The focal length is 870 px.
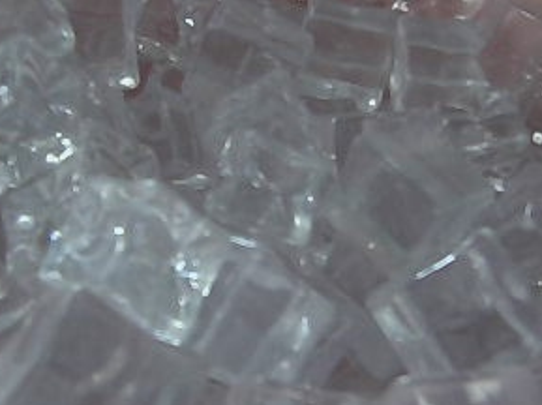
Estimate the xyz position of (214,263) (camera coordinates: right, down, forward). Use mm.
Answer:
(-8, 9, 132)

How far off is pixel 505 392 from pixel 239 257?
43mm

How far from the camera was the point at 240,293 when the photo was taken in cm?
13.2

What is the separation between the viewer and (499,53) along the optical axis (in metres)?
0.223

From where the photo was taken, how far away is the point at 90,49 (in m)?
0.195

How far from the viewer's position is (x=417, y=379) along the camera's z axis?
13.0cm

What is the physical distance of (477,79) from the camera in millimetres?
204

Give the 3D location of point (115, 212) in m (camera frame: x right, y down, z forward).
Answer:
(-0.023, 0.002, 0.131)

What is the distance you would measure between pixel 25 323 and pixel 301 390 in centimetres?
4.0

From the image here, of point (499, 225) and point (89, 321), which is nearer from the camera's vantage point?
point (89, 321)

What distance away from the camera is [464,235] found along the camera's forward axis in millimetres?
156

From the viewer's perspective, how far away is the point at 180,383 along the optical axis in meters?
0.124

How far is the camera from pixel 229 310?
0.431 feet

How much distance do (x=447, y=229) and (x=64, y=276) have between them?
6.9 cm

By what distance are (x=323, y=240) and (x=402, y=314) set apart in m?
0.023

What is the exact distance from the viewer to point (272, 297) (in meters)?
0.134

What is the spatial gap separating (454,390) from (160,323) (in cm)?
4.3

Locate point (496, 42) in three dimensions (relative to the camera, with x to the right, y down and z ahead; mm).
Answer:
(58, -42, 224)
